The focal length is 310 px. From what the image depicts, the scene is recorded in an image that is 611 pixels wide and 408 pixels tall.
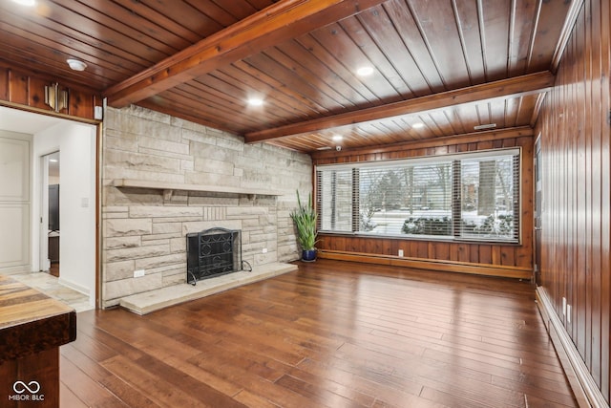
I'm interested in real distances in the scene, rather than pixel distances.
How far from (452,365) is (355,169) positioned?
467cm

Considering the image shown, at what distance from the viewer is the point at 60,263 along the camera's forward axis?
4523mm

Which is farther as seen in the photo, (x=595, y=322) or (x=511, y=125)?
(x=511, y=125)

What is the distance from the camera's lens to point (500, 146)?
16.5 feet

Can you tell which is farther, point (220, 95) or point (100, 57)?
point (220, 95)

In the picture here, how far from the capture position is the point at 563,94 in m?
2.47

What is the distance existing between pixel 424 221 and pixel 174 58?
4815 mm

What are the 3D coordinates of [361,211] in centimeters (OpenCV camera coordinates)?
(116, 16, 648)

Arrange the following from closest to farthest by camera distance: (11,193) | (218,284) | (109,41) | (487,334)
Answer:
1. (109,41)
2. (487,334)
3. (218,284)
4. (11,193)

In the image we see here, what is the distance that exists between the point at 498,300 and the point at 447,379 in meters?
2.22

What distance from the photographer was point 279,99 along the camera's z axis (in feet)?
11.8

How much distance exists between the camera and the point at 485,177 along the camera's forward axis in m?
5.18

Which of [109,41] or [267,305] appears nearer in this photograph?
[109,41]

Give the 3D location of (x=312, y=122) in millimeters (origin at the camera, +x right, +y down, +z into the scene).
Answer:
(101, -1143, 4387)

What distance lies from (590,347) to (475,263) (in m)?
3.59

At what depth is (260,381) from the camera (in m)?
2.04

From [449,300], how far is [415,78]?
2595mm

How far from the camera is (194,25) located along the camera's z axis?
2162 millimetres

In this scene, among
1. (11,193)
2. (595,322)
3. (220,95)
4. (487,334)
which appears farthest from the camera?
(11,193)

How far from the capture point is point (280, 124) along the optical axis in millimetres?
4656

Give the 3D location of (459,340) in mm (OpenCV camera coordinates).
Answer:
(1324, 1172, 2674)

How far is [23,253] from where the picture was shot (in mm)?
5180

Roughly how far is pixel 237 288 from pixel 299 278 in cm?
102
